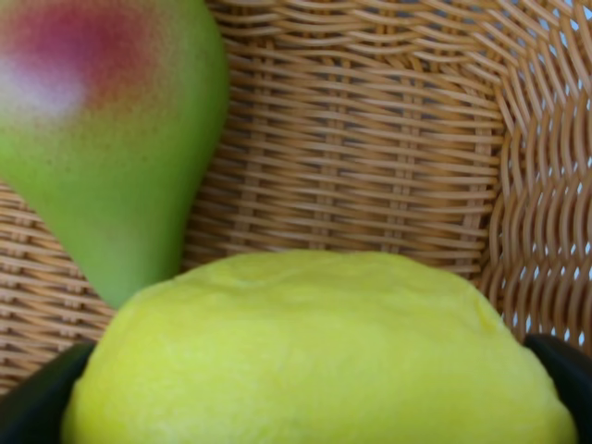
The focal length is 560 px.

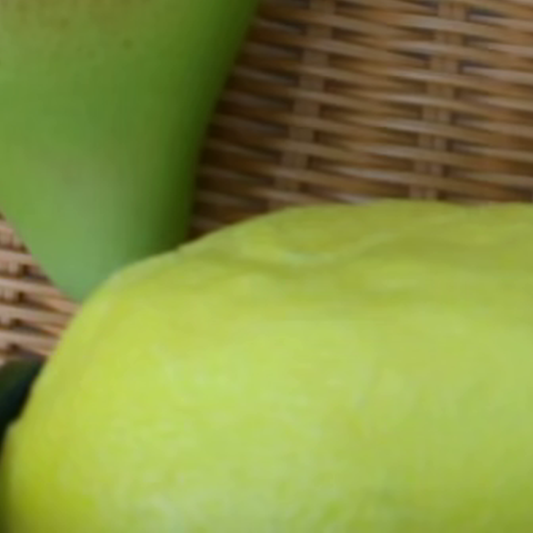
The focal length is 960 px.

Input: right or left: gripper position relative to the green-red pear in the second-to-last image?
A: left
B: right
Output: B: right
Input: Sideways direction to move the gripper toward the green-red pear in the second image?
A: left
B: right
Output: A: left
